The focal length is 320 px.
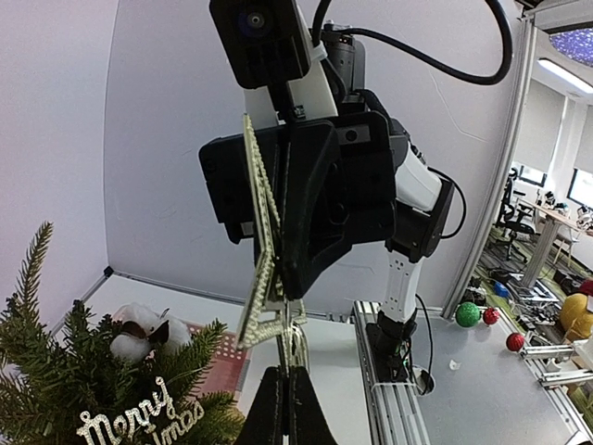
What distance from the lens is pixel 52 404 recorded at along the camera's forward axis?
0.139m

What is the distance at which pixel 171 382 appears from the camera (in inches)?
7.58

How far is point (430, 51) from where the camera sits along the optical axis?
61.9 cm

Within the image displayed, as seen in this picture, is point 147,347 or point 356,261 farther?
point 356,261

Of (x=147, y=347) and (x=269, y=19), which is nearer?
(x=269, y=19)

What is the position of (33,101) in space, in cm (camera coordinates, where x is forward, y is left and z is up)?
(43.1, 47.6, 21.7)

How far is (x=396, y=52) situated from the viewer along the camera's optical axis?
2.041ft

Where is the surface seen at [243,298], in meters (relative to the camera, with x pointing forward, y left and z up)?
(0.873, 0.127, -0.228)

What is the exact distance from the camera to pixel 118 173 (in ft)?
2.457

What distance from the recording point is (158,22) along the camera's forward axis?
604mm

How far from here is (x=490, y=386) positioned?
59.6 cm

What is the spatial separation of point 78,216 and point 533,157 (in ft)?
18.897

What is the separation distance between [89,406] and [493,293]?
3.423 metres

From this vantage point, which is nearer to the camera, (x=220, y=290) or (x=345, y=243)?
(x=345, y=243)

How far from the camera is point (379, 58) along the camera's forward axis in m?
0.630

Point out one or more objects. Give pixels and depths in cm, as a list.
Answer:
- cotton boll [141, 322]: 23.9 cm

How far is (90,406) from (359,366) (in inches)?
25.20

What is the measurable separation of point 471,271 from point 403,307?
0.385 metres
